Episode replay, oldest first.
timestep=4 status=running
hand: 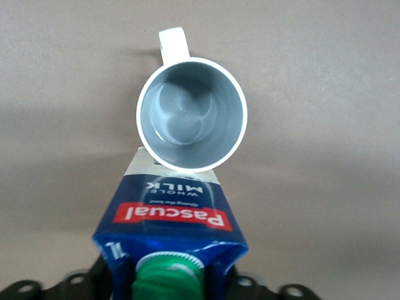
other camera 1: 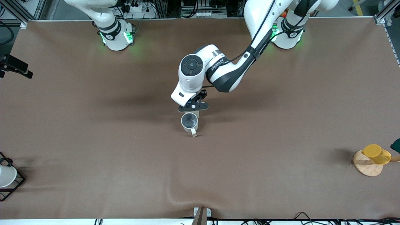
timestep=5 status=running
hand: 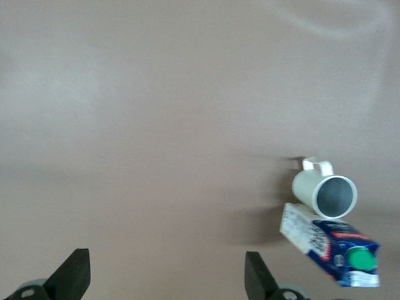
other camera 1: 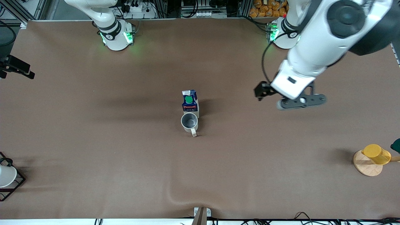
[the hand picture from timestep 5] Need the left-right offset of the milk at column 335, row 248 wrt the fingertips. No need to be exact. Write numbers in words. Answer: Twenty-six centimetres right.
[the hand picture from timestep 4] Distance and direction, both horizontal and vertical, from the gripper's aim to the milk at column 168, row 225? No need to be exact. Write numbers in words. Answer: Zero centimetres right, four centimetres up.
